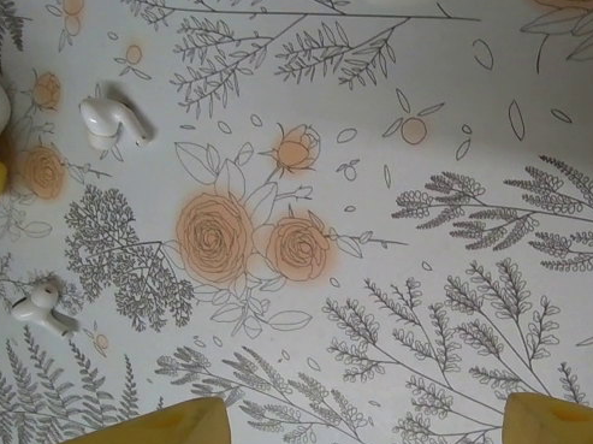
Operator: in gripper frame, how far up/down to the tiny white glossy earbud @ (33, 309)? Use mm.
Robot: down by 61
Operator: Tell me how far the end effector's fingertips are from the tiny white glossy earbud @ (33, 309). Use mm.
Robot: 221
